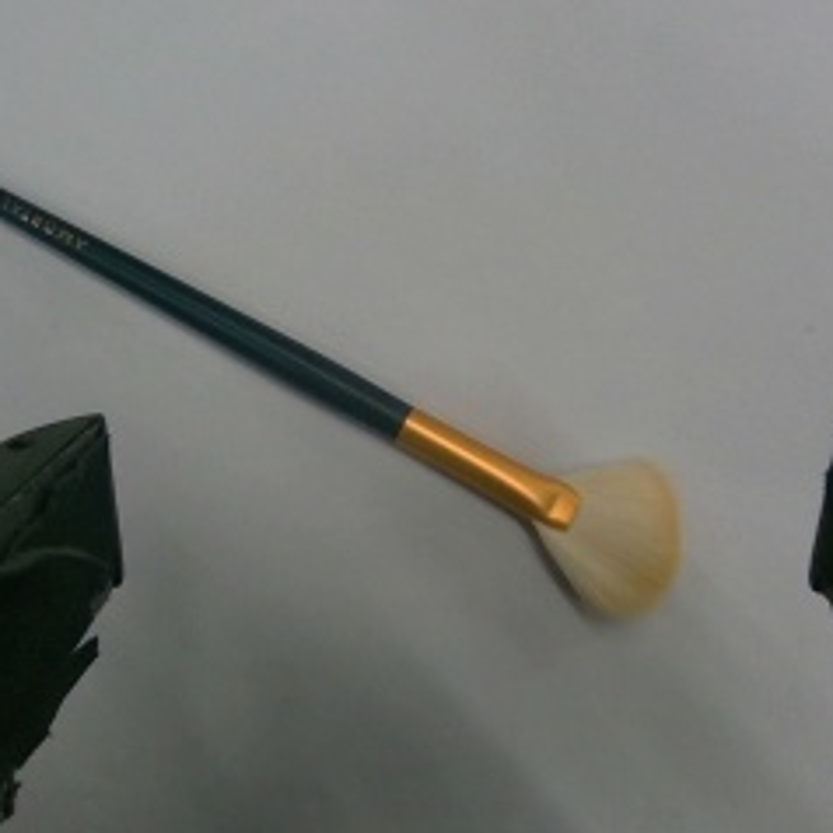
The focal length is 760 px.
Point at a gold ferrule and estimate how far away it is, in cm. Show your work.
Position in the image: (435, 442)
Endpoints: (404, 429), (576, 515)
Span in pixels = √((576 − 404)² + (515 − 429)²) = 192 px
Actual span ≈ 3.5 cm
Depth = focal length × actual span ÷ span in pixels = 760 × 3.5 ÷ 192 = 13.9 cm
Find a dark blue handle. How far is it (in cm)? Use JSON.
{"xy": [285, 358], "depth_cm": 14.7}
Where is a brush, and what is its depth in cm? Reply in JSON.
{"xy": [600, 509], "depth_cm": 14.0}
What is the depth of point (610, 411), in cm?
14.9
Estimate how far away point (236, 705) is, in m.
0.14
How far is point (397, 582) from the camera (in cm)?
14.4
